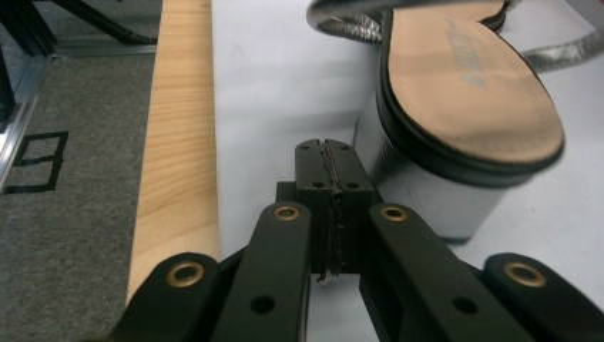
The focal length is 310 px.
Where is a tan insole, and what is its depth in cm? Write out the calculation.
Position in the image: (470, 94)
Edge pixels: (390, 67), (554, 110)
Span in the image = √((554 - 390)² + (110 - 67)²) = 170 px
True span ≈ 4.8 cm
Distance from the camera = focal length × true span / span in the image = 310 × 4.8 / 170 = 8.8 cm
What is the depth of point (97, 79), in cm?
103.3
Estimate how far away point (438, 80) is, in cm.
8.9
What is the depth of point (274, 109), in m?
0.148
